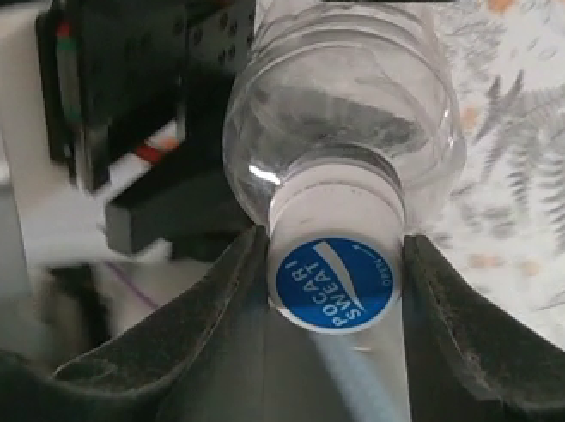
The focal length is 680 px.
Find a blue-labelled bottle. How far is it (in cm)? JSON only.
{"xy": [346, 146], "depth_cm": 17.2}
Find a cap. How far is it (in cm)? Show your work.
Position in the image: (337, 211)
Opposite edges: (270, 247), (402, 247)
Size in pixels = 402 − 270 = 132 px
True size ≈ 2.8 cm
Depth = focal length × true size / size in pixels = 680 × 2.8 / 132 = 14.4 cm
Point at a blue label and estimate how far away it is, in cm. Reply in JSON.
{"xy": [334, 283], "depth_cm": 10.9}
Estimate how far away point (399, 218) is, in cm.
15.2
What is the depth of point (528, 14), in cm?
41.7
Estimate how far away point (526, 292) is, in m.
0.416
